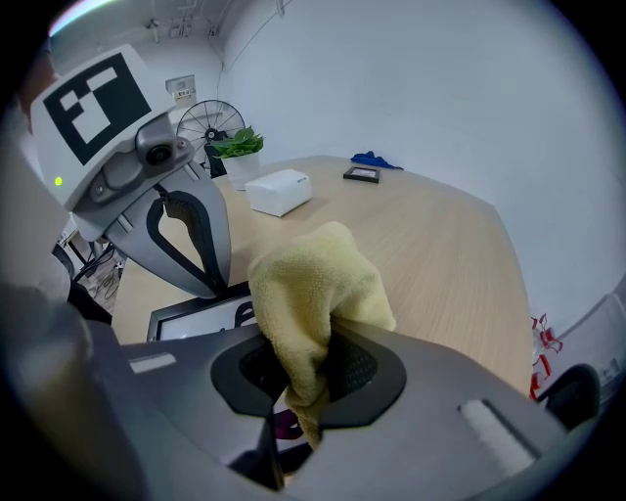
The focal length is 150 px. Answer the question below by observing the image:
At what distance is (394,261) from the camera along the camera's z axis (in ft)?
0.560

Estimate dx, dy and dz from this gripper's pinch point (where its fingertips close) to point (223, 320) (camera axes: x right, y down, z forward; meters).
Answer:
(-0.071, 0.012, 0.005)

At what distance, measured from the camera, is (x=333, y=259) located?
8.3 centimetres

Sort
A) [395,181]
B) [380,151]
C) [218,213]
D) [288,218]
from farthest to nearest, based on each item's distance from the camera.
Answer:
[380,151] → [395,181] → [288,218] → [218,213]

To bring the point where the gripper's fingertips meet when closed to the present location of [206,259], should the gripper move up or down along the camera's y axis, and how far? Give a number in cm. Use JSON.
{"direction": "up", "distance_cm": 4.3}

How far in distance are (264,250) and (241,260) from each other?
0.111ft

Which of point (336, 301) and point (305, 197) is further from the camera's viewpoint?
point (305, 197)

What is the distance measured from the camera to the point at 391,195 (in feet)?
1.120

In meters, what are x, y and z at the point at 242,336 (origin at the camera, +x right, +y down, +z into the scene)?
(-0.037, 0.047, 0.067)

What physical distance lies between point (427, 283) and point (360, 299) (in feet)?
0.374

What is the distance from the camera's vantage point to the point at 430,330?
0.103m

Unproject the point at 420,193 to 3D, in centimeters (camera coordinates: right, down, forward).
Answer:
(31.6, -15.8, 36.5)

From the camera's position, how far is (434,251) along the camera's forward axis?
0.593 feet

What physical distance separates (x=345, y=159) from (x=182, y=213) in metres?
0.861

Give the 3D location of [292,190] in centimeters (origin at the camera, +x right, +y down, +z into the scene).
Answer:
(-3.4, -10.1, 25.3)

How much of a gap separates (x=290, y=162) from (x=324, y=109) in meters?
0.438

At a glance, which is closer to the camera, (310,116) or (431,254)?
(431,254)

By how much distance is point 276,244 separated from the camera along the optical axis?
7.96 inches

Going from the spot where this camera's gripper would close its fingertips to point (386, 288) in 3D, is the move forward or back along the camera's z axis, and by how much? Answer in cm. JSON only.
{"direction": "forward", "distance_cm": 3.6}

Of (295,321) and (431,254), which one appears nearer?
(295,321)

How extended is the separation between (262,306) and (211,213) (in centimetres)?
7.9

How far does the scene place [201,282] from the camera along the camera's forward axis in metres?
0.101

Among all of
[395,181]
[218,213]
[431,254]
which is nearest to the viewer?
[218,213]

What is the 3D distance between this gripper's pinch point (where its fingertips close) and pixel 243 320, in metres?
0.053

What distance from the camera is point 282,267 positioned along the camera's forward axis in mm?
83

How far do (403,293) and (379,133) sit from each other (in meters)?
0.793

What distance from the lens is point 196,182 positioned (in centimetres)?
8.6
